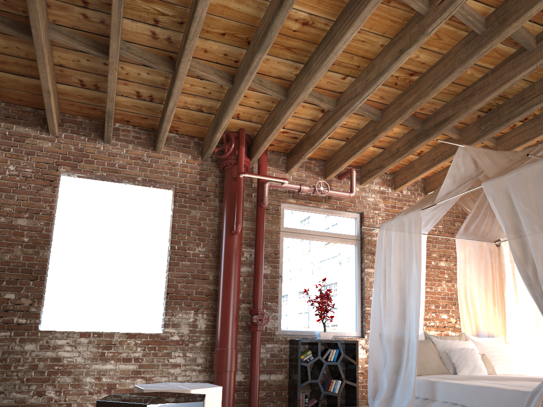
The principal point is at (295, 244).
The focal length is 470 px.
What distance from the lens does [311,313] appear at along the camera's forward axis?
248 inches

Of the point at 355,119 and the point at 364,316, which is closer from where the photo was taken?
the point at 355,119

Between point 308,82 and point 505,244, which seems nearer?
point 308,82

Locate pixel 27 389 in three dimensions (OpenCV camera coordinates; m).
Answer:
(-2.75, 1.50, 4.81)

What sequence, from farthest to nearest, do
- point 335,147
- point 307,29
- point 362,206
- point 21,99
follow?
1. point 362,206
2. point 335,147
3. point 21,99
4. point 307,29

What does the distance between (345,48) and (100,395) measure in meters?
4.37

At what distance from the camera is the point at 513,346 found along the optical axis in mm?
5512

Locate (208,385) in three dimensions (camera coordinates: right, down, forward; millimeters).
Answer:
(-615, 1008, 3340)

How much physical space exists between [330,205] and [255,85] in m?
2.35

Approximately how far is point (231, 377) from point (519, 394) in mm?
3082

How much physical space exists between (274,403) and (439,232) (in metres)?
3.62

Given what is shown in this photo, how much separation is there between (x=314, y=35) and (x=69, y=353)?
4.08 metres

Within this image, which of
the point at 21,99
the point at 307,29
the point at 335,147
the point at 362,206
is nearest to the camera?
the point at 307,29

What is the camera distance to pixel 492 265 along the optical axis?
591cm

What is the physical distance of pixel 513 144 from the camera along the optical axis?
581cm

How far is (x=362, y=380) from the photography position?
6.31 meters

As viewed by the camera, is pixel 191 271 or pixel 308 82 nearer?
pixel 308 82

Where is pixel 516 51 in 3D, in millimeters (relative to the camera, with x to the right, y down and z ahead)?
(2075, -1814, 4399)

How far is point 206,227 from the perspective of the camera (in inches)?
231

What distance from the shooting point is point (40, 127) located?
534cm

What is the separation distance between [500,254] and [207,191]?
3.82 m

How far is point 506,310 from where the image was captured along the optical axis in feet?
19.2

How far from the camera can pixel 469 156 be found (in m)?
4.54
